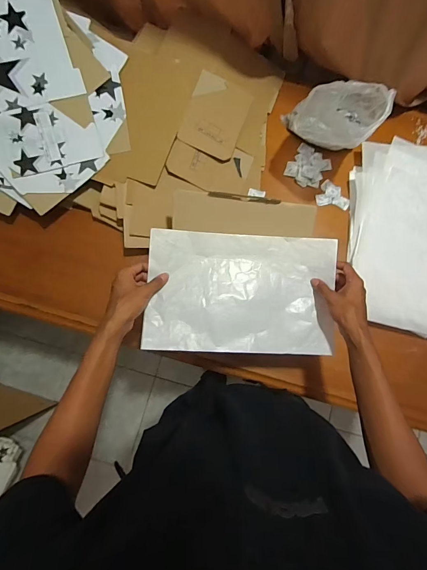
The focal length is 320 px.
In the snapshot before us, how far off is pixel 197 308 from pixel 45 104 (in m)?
0.57

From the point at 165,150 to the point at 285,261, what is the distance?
38.0 cm

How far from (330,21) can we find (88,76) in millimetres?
531

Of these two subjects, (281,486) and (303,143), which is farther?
(303,143)

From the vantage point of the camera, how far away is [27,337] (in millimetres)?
1508

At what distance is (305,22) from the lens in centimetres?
63.9

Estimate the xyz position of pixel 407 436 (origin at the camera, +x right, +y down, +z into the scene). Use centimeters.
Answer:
(26.5, 20.5, 42.7)

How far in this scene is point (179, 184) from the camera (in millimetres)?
730

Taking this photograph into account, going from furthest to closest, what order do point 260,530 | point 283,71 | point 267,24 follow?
point 283,71
point 267,24
point 260,530

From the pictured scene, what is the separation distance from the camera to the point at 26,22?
26.89 inches

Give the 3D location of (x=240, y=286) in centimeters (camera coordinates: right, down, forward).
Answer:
(5.1, 0.0, 58.7)

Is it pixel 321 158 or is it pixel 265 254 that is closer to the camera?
pixel 265 254

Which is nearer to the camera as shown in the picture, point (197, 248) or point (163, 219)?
point (197, 248)

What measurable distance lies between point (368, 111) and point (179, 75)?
0.43 m

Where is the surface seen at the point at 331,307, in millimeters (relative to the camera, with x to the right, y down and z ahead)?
(198, 36, 522)

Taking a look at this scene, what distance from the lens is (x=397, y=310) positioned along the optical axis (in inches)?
27.34

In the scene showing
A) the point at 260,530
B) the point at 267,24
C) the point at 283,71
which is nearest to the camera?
the point at 260,530

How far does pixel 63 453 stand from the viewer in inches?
16.52

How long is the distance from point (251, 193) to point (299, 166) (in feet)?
0.46

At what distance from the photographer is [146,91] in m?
0.72

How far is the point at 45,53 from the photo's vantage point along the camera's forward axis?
2.286ft

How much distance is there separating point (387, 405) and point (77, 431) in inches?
16.81

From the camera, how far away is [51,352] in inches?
60.83
